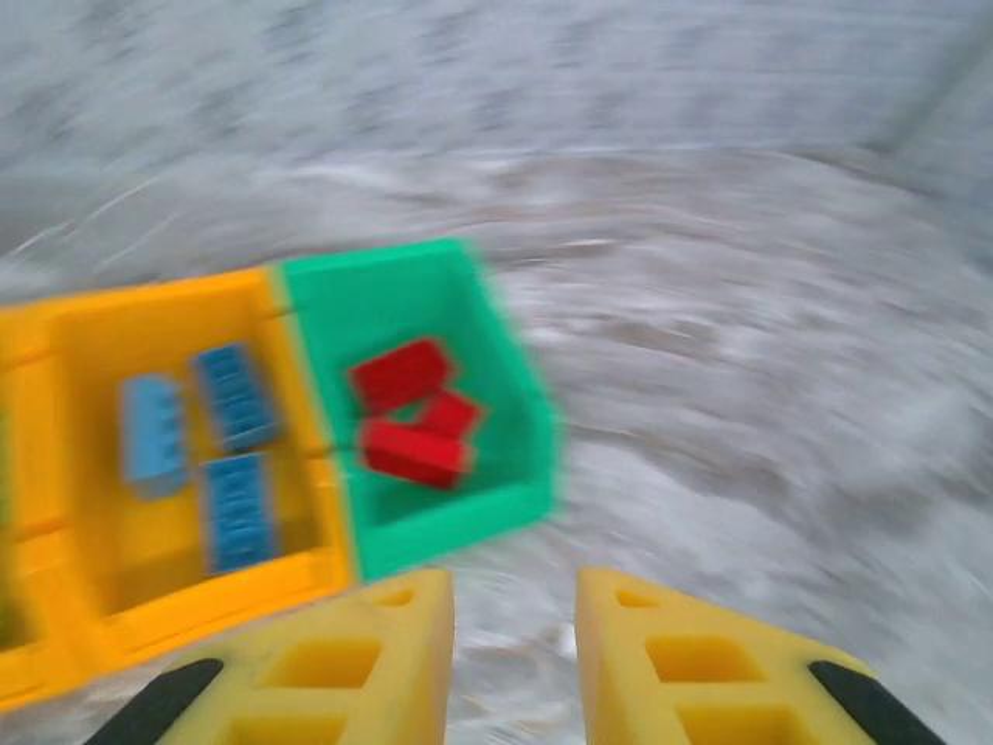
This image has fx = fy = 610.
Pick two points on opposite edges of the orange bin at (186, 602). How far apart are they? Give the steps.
True size ≈ 18.2 cm
Edges: (123, 290), (195, 638)
Size in pixels = √((195 − 123)² + (638 − 290)²) = 355 px
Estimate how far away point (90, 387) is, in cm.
34.3
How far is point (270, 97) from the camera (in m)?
0.471
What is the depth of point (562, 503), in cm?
40.2
